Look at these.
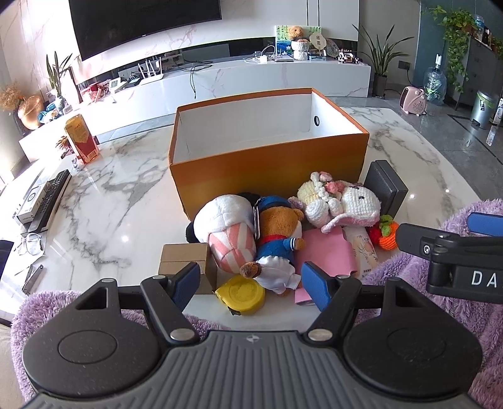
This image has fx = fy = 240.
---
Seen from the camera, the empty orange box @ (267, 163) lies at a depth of 32.0 cm.
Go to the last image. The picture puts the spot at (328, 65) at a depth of 154.5 cm.
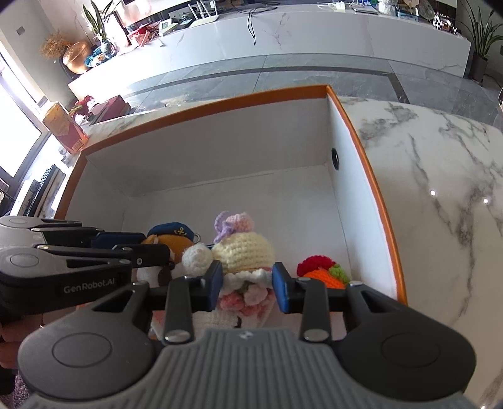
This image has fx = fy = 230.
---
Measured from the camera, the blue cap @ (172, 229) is 21.6 cm away.
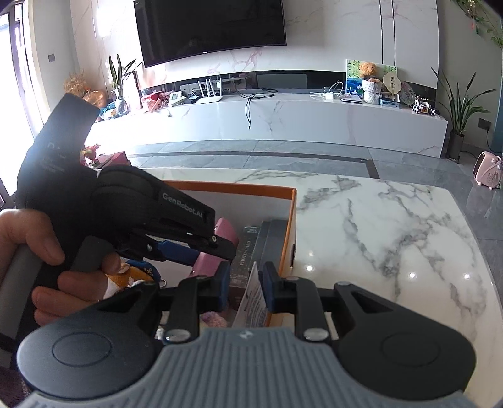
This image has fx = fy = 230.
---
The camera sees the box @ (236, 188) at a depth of 26.4 cm.
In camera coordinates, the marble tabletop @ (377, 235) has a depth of 33.1 cm.
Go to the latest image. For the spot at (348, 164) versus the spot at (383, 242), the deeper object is the spot at (348, 164).
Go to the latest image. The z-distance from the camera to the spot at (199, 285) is 9.2 cm.
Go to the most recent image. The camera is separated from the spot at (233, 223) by 29.8 cm.
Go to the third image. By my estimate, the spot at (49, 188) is 11.0 cm from the camera.
